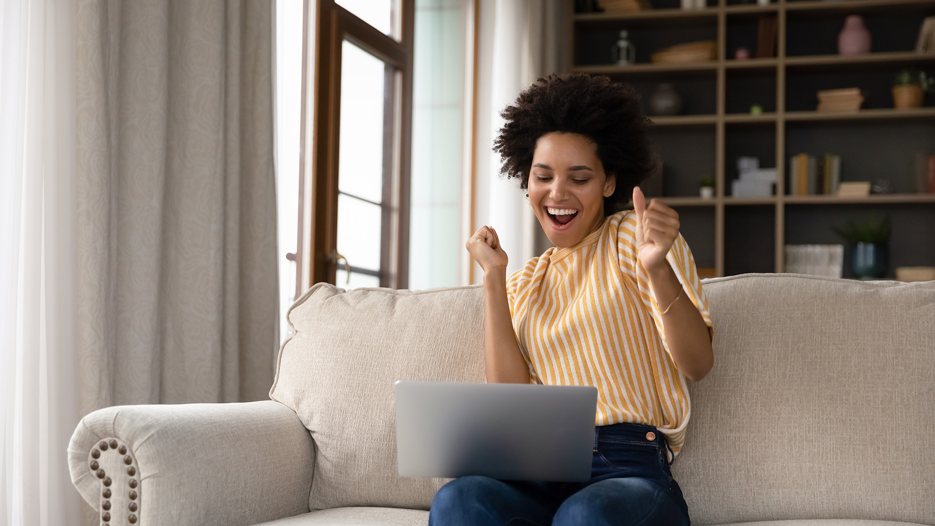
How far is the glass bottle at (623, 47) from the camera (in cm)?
460.2
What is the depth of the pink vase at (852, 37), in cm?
430.1
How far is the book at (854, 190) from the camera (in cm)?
423.4
